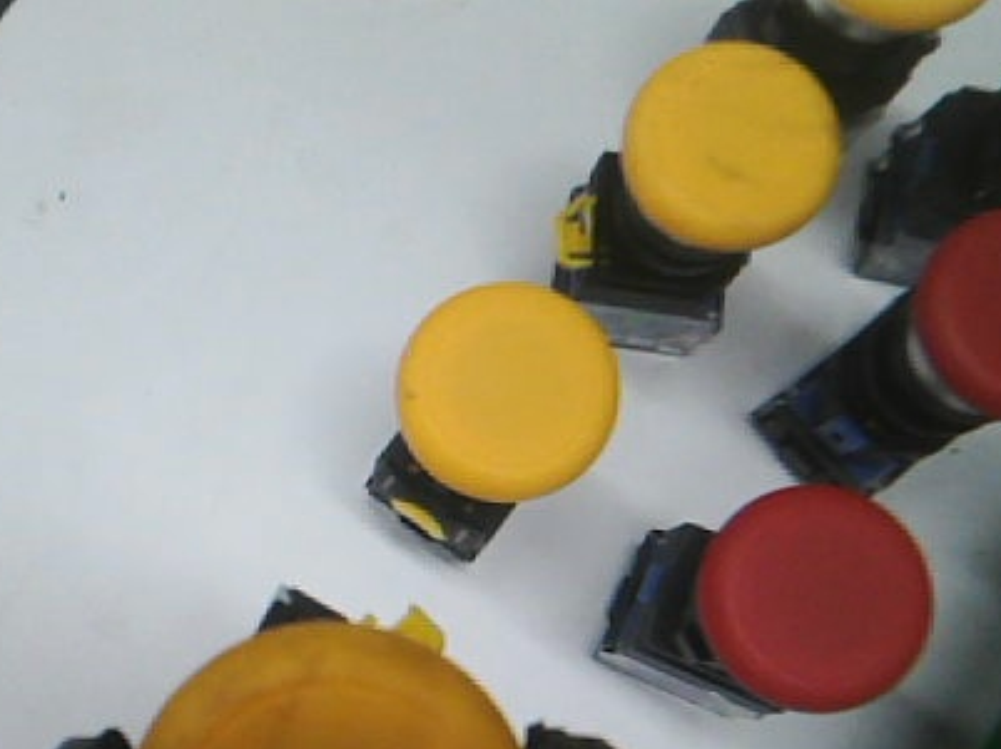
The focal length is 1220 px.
Question: open gripper how much for the yellow button @ [506, 369] (cm)? Answer in JSON.
Answer: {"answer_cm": 3.7}

Question: How wide should I open the fingers to get around the red button @ [815, 600] (cm)? Answer in JSON.
Answer: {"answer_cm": 3.7}

Question: From the red button @ [815, 600], how far is the yellow button @ [506, 369] (cm)? Answer in JSON.
Answer: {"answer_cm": 6.4}

Question: distance camera the yellow button @ [506, 369]
[cm] Answer in JSON.
Answer: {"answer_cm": 20.8}

